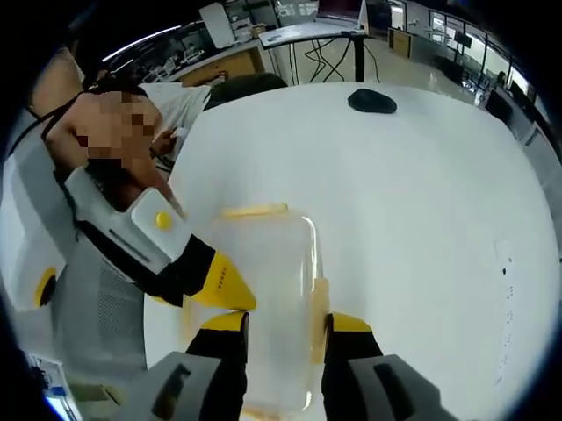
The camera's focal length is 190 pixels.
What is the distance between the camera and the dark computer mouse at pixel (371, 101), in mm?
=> 267 mm
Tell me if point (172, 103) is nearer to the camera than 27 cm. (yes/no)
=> No
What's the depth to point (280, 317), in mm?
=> 181 mm
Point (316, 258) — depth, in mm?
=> 194 mm
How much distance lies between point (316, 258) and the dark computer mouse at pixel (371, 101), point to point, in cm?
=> 31.6 cm
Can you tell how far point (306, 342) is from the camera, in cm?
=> 16.5 cm
